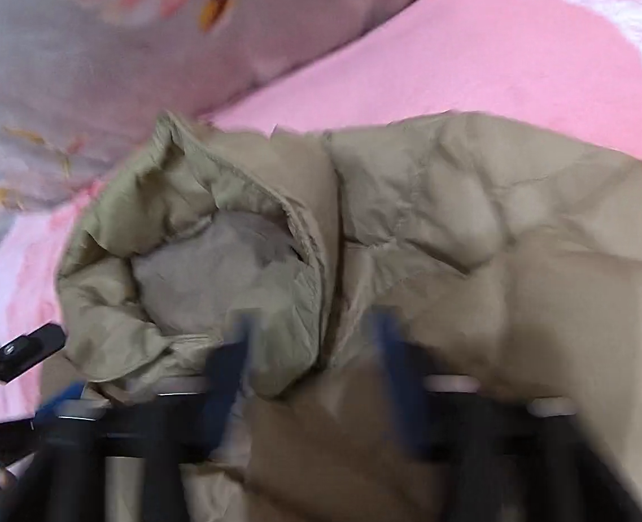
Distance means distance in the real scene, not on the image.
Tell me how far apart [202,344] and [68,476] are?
0.125m

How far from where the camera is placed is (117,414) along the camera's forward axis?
69 mm

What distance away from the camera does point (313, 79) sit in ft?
0.869

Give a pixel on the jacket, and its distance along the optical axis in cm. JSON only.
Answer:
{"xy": [540, 282], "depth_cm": 8.0}

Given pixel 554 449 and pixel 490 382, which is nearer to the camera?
pixel 554 449

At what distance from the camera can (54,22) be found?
0.166 meters

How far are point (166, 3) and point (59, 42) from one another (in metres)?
0.104

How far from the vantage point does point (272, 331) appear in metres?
0.136

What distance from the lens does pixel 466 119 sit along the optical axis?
4.80 inches

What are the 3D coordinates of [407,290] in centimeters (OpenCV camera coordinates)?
(3.1, 1.1, 12.4)

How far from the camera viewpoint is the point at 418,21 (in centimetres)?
22.7

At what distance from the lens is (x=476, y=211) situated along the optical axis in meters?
0.111

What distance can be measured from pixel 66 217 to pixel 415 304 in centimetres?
50.8

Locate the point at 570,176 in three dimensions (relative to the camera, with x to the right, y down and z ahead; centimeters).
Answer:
(8.7, -2.7, 9.7)

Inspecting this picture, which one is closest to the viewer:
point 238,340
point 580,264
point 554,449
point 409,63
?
point 554,449

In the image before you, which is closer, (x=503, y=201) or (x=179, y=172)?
(x=503, y=201)

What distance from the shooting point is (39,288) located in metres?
0.359

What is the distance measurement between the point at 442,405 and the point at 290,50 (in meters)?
0.303
